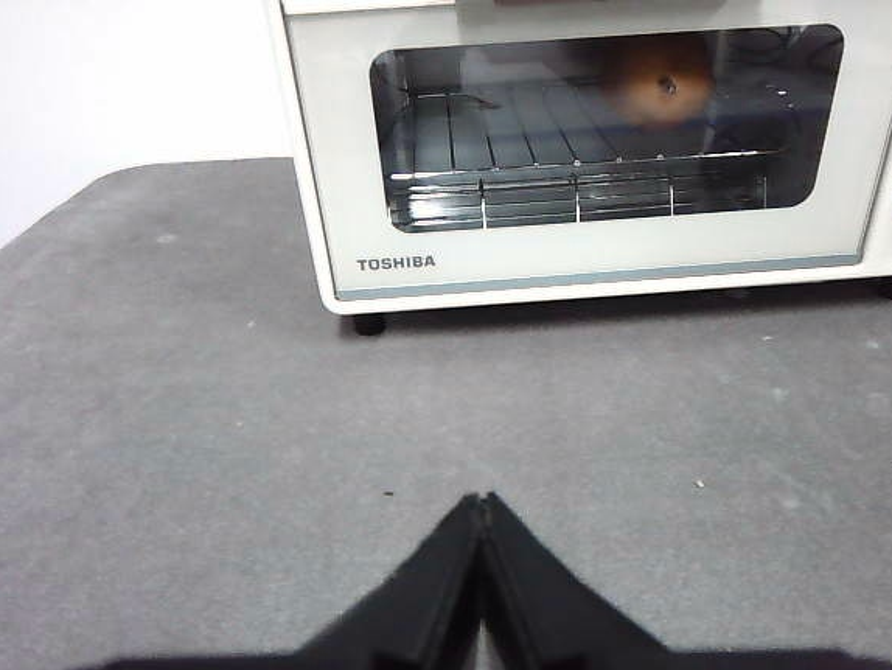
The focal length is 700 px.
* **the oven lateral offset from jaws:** Right 7 inches
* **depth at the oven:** 14 inches
